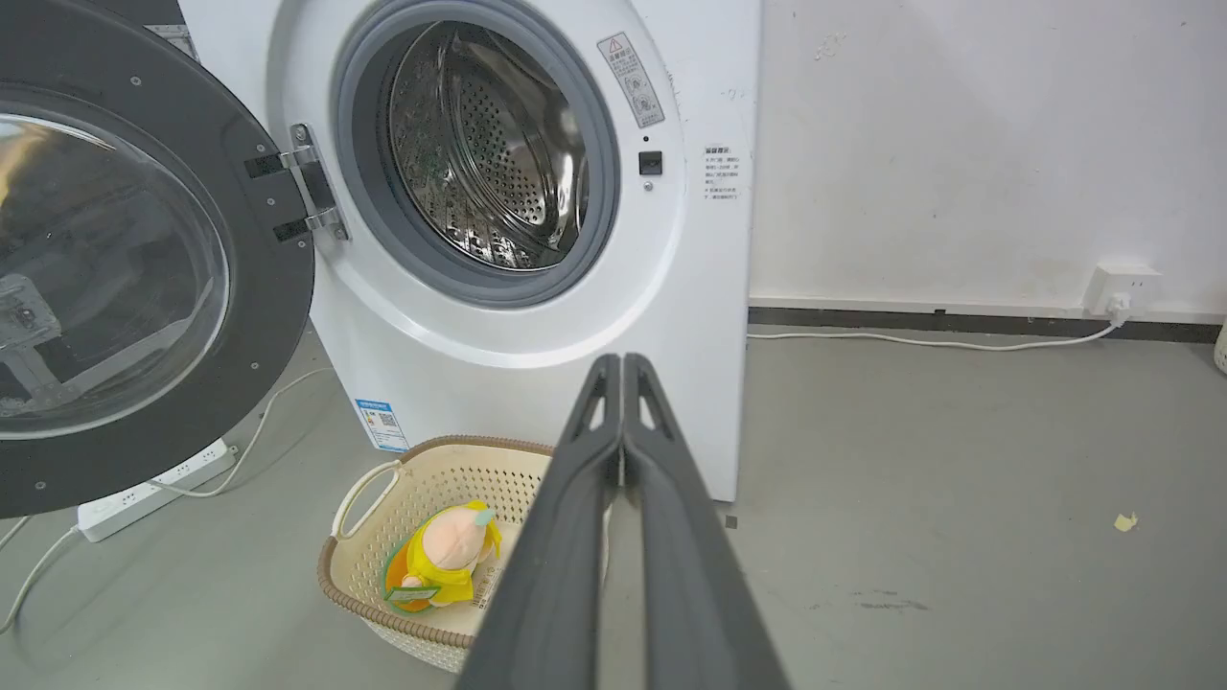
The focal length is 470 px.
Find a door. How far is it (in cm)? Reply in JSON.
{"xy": [125, 279], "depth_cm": 41.3}
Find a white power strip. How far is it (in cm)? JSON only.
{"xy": [153, 495], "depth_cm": 79.2}
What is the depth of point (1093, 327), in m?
0.888
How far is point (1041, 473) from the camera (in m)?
0.664
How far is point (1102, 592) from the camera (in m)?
0.512
